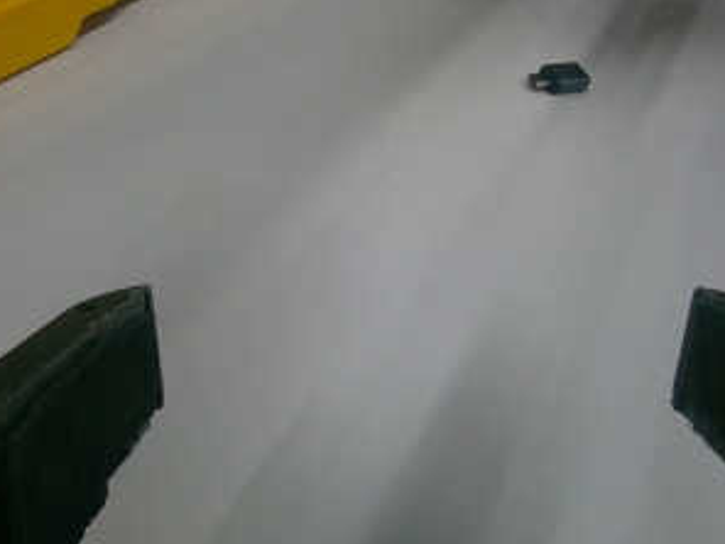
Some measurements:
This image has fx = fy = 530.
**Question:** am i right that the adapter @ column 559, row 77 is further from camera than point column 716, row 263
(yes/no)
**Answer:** Yes.

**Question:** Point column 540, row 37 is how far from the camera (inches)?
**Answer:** Around 11 inches.

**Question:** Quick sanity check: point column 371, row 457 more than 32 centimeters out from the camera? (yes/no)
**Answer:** No.

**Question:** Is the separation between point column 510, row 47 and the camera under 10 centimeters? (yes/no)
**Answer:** No.

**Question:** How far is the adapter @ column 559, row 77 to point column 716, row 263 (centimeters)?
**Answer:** Around 10 centimeters.

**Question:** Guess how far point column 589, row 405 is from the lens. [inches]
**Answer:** Around 6 inches.

